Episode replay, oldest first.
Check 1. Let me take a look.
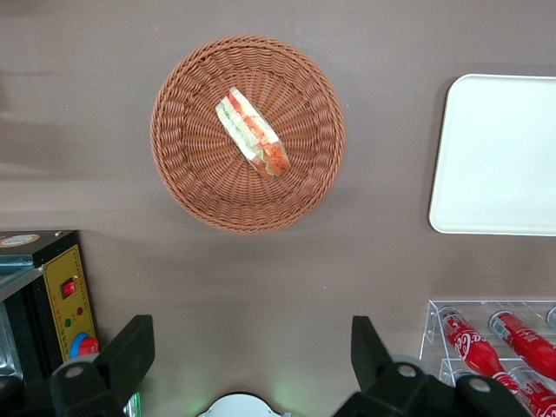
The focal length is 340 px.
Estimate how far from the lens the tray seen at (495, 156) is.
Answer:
The tray seen at (495, 156) has a depth from the camera of 56.8 centimeters.
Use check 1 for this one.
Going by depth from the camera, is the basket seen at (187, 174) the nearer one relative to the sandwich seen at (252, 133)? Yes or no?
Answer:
no
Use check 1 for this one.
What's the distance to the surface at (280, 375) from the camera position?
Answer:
Along the camera's viewing axis, the surface at (280, 375) is 68.6 centimeters out.
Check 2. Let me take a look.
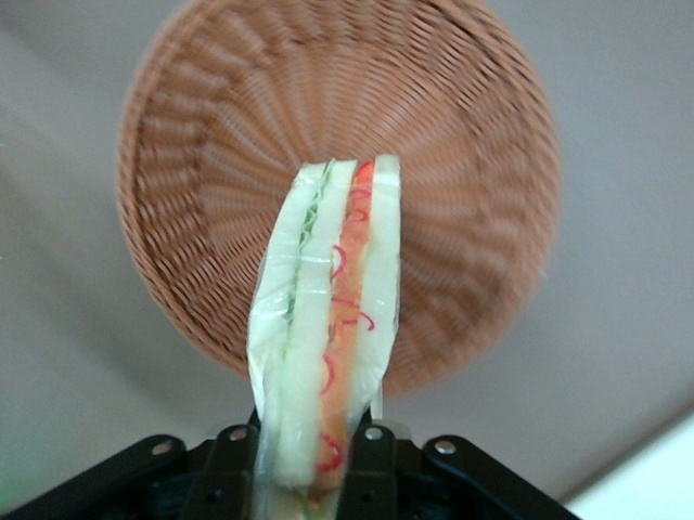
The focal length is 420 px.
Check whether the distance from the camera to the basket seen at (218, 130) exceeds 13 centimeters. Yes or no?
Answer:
yes
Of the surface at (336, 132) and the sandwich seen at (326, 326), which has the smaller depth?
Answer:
Between the surface at (336, 132) and the sandwich seen at (326, 326), the one closer to the camera is the sandwich seen at (326, 326).
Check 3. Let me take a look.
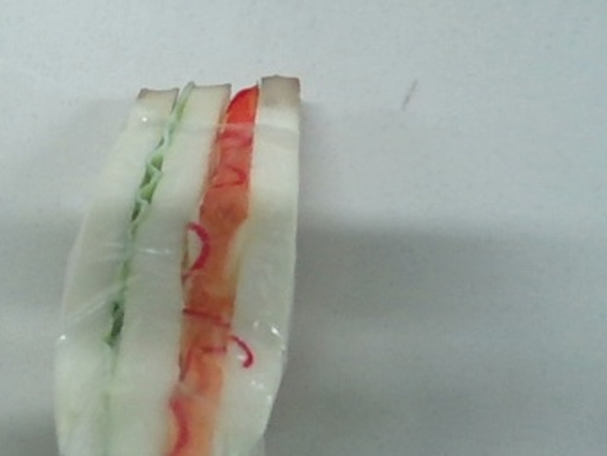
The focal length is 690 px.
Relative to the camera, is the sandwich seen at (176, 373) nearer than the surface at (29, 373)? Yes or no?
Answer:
yes
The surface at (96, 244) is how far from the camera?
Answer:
The surface at (96, 244) appears at a camera distance of 14.4 centimeters.
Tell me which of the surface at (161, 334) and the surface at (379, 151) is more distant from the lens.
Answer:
Ranking the surface at (161, 334) and the surface at (379, 151) by depth, the farther comes out as the surface at (379, 151).
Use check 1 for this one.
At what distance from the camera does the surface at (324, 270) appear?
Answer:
From the lens, the surface at (324, 270) is about 62.5 centimeters away.
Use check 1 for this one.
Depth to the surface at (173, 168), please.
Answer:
Along the camera's viewing axis, the surface at (173, 168) is 52.8 centimeters out.
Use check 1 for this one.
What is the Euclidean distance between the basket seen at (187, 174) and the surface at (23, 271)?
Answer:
Straight-line distance, the basket seen at (187, 174) to the surface at (23, 271): 26.7 centimeters.
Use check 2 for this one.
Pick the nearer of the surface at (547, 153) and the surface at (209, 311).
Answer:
Of the two, the surface at (547, 153) and the surface at (209, 311), the one nearest the camera is the surface at (547, 153).
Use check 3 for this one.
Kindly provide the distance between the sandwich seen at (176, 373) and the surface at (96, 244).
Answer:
From the sandwich seen at (176, 373) to the surface at (96, 244) it is 3.6 centimeters.
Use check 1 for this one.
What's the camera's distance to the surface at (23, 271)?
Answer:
The depth of the surface at (23, 271) is 47.1 centimeters.
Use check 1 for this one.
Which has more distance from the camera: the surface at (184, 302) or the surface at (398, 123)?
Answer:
Of the surface at (398, 123) and the surface at (184, 302), the one sitting further away is the surface at (184, 302).
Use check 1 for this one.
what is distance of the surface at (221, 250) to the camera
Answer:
The photo places the surface at (221, 250) at a depth of 61.3 centimeters.
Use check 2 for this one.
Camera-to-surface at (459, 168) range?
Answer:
The distance between the lens and the surface at (459, 168) is 29.7 centimeters.
